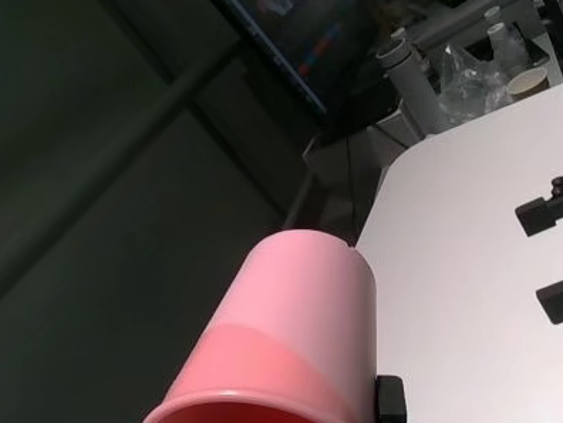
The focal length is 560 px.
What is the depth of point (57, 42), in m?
1.109
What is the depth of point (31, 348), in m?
0.830
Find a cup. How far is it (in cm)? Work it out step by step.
Pixel: (532, 80)
Opposite edges: (508, 92), (546, 76)
Span in the image = sqrt((546 - 508)^2 + (92 - 76)^2) = 41 px
Physical span ≈ 6.7 cm
Distance from the camera = focal length * physical span / span in the image = 560 * 6.7 / 41 = 91.5 cm
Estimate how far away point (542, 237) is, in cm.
48.8
